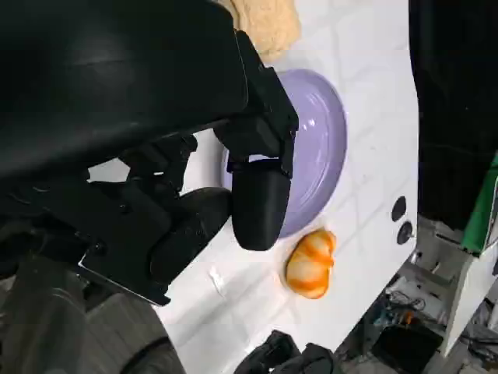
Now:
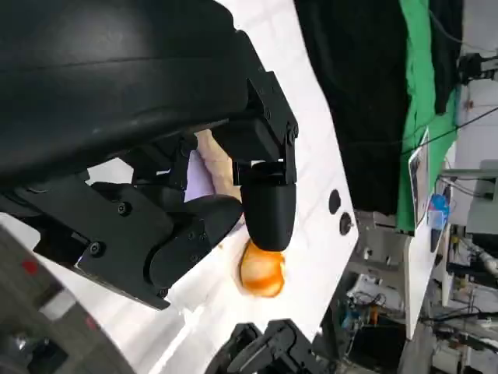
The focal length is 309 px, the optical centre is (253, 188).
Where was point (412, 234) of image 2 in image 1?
[477, 256]
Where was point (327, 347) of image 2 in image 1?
[353, 341]
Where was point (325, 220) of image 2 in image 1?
[384, 227]
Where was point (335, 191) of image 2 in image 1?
[403, 198]
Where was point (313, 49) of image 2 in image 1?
[415, 32]
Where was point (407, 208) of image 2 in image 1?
[479, 227]
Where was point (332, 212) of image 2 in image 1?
[394, 219]
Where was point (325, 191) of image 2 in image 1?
[392, 197]
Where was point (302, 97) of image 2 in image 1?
[392, 93]
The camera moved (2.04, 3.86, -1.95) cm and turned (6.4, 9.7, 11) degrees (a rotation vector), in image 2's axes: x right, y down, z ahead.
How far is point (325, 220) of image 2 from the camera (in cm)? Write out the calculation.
In image 1: (384, 227)
Lens distortion: small
With the camera's turn undone = (384, 227) rotated by (-6.4, -9.7, -11) degrees = (336, 239)
Shift in y = 239 - 220 = 19 px
Pixels from centre = 239 - 188 = 51 px
Depth = (focal length * move down - pixels from centre * move ahead) / shift = (309 * 3.86 - 51 * (-1.95)) / 19 = (1192.74 - (-99.45)) / 19 = 1292.19 / 19 = 68.0 cm
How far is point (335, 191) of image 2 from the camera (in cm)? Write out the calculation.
In image 1: (403, 198)
Lens distortion: small
With the camera's turn undone = (403, 198) rotated by (-6.4, -9.7, -11) degrees = (346, 209)
Shift in y = 209 - 191 = 18 px
Pixels from centre = 209 - 188 = 21 px
Depth = (focal length * move down - pixels from centre * move ahead) / shift = (309 * 3.86 - 21 * (-1.95)) / 18 = (1192.74 - (-40.95)) / 18 = 1233.69 / 18 = 68.5 cm
